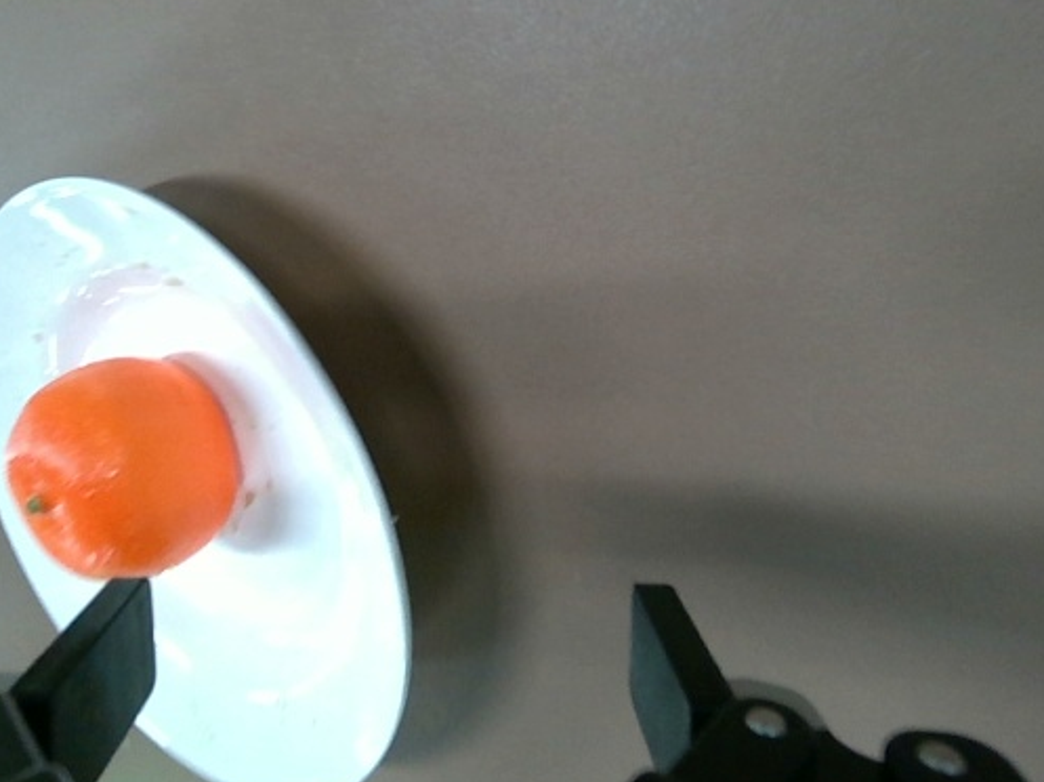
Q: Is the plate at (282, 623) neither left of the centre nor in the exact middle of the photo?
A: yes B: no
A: B
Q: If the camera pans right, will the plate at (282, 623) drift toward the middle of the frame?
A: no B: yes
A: A
